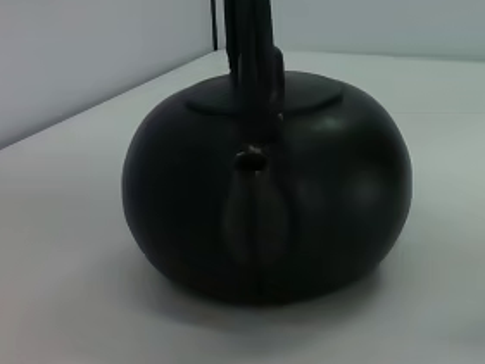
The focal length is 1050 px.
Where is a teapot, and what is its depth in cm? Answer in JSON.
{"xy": [270, 175], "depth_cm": 38.5}
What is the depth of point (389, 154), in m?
0.45
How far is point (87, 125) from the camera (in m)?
0.76
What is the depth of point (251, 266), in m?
0.42
